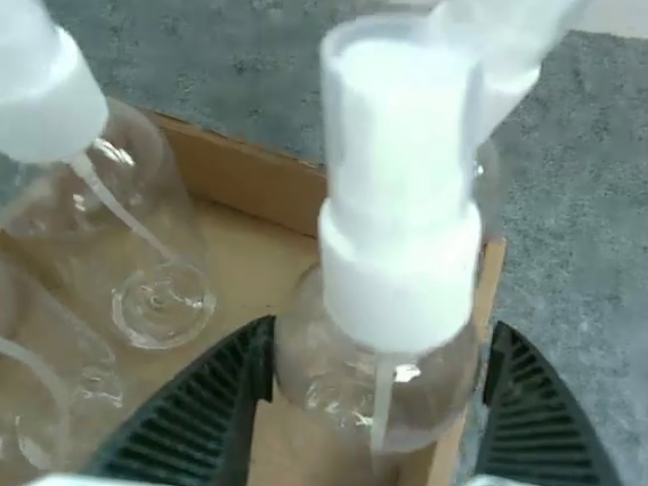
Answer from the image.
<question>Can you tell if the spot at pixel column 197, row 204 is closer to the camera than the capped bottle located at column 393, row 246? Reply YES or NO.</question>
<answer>NO</answer>
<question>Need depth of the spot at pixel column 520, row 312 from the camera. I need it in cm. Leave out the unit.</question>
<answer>19.7</answer>
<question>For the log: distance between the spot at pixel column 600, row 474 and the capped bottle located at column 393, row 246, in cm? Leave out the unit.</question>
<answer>4.8</answer>
